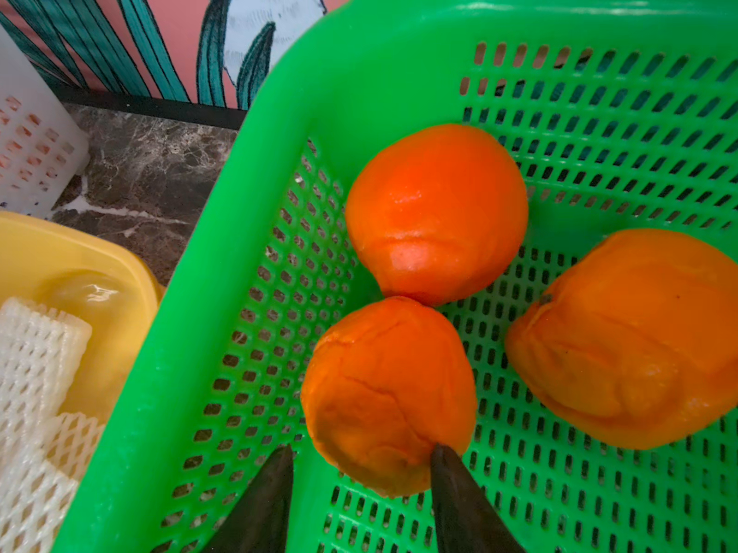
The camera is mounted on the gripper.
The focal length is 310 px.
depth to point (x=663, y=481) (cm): 13.7
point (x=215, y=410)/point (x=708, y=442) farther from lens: point (x=708, y=442)
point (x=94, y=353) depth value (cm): 19.0
